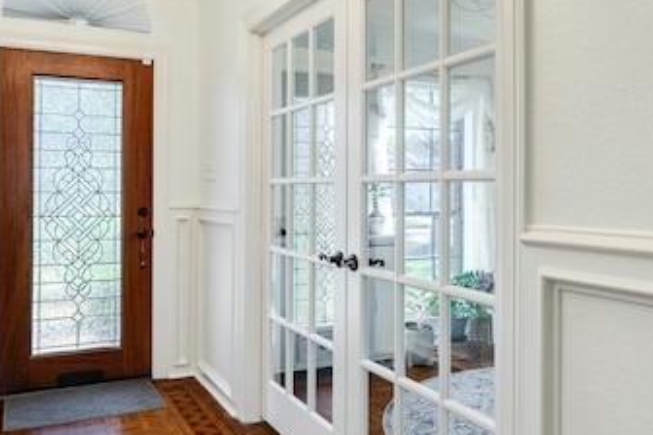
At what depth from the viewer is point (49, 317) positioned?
10.9 feet

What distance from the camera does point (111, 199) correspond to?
135 inches

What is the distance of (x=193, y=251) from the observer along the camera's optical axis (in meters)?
3.59

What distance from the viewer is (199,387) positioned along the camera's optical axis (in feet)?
11.3

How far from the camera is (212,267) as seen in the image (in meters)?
3.42

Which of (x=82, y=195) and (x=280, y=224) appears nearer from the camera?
(x=280, y=224)

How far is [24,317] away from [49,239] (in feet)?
1.46

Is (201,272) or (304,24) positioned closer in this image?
(304,24)

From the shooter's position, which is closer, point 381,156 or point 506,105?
point 506,105

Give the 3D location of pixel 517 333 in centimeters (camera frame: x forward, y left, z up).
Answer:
(142, -44, -26)

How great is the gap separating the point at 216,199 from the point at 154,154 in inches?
21.3

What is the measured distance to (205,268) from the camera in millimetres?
3547

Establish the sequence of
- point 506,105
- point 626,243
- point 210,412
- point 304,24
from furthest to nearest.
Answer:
point 210,412 → point 304,24 → point 506,105 → point 626,243

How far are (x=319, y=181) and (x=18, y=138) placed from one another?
1.85 m

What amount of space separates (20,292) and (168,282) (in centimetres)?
81

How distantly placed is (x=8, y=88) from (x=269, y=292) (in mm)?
1813

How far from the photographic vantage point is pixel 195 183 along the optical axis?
142 inches

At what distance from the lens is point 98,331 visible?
11.4 feet

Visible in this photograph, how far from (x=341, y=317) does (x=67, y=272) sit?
189 cm

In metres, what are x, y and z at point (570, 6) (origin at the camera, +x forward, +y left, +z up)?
(1.26, -0.51, 0.44)

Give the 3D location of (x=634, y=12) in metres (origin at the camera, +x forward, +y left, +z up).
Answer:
(1.14, -0.58, 0.39)

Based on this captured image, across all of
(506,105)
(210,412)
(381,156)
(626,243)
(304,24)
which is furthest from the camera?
(210,412)

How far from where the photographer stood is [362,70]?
2090 millimetres
